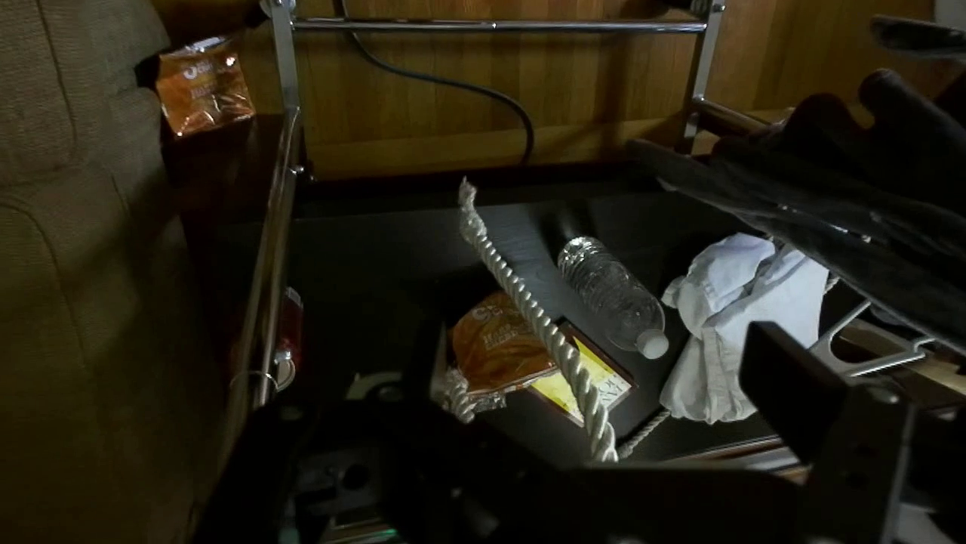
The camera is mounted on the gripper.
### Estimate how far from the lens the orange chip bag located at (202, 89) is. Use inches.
Around 33.5 inches.

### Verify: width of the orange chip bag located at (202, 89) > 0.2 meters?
Nope.

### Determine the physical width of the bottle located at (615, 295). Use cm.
Around 5.5 centimeters.

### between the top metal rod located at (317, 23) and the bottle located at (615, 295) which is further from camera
The top metal rod.

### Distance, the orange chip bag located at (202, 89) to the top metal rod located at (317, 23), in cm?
Around 20.7 centimeters.

